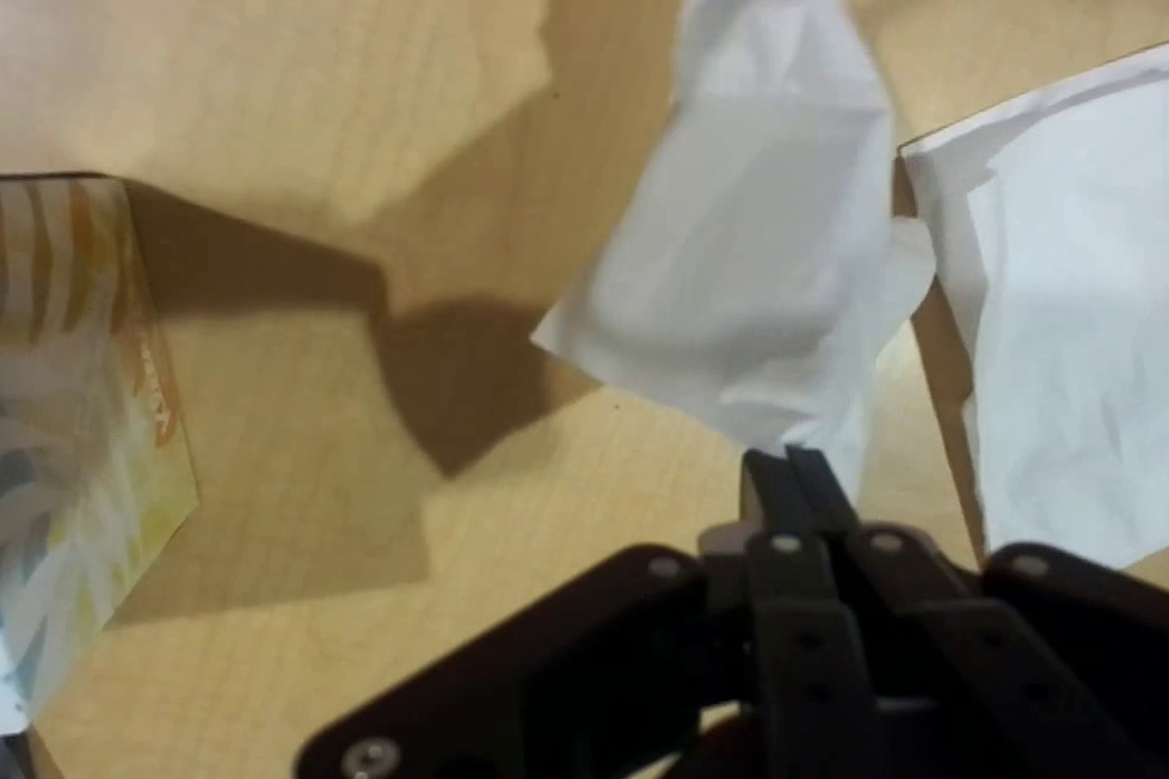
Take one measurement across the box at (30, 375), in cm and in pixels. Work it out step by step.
Physical span ≈ 13.0 cm
Edge pixels: (30, 178), (30, 721)
Apparent span = 721 - 178 = 543 px
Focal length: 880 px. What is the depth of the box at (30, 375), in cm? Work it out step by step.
Distance from the camera = focal length * physical span / apparent span = 880 * 13.0 / 543 = 21.1 cm
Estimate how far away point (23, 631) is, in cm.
18.4
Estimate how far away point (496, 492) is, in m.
0.33
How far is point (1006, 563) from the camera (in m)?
0.12
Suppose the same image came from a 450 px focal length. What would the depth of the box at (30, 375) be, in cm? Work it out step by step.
Distance from the camera = focal length * physical span / apparent span = 450 * 13.0 / 543 = 10.8 cm
